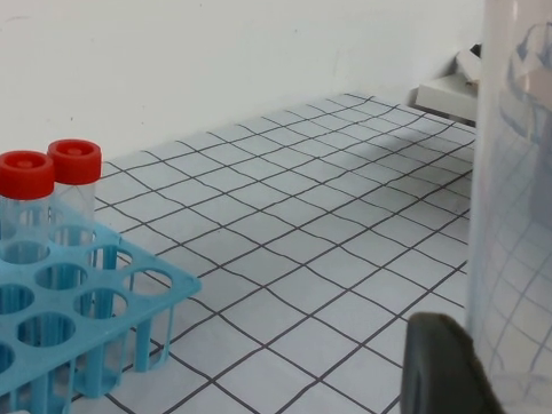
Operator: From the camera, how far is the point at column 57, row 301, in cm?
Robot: approx. 34.0 cm
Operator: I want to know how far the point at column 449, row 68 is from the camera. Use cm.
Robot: approx. 115.2 cm
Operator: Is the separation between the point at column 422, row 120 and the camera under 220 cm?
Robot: yes
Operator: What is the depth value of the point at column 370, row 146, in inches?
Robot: approx. 34.2 in
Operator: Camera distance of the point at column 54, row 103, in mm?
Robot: approx. 547 mm
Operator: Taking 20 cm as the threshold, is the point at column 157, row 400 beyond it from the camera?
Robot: yes
